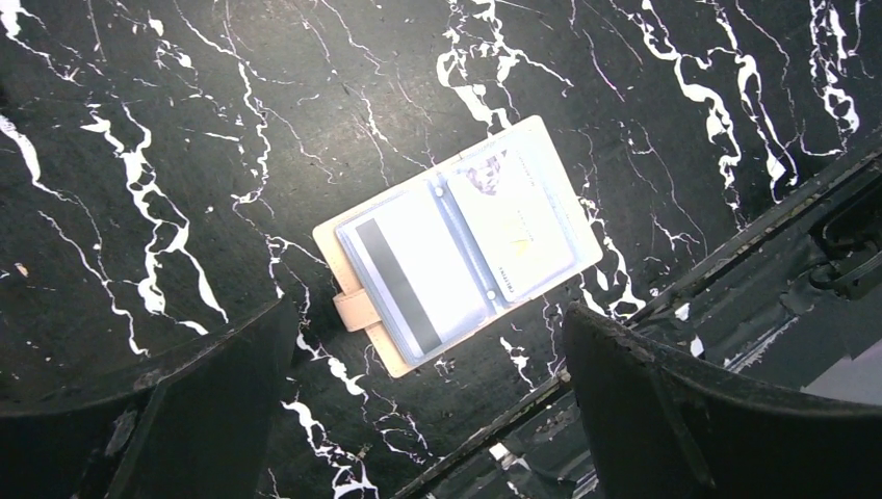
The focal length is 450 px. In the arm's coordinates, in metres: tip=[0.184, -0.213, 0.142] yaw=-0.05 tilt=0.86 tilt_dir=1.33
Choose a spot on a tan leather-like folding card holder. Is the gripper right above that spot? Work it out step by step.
Tan leather-like folding card holder: pixel (359, 309)
Where the gripper would land: (384, 277)
Error right in the image ≈ -0.014 m
Error up in the image ≈ -0.019 m
Image right, in the arm's axes = (cos(yaw), sin(yaw)) = (cos(-0.05), sin(-0.05)) = (0.999, -0.050)
Image up, in the arm's axes = (-sin(yaw), cos(yaw)) = (0.050, 0.999)
Move = error right × image right + error up × image up = -0.014 × (0.999, -0.050) + (-0.019) × (0.050, 0.999) = (-0.015, -0.018) m
Target = tip + move = (0.184, -0.213) + (-0.015, -0.018) = (0.169, -0.231) m
Distance to move = √((-0.015)² + (-0.018)²) = 0.023 m
Lined up (within 0.02 m)? 0.023 ≥ 0.02, so no
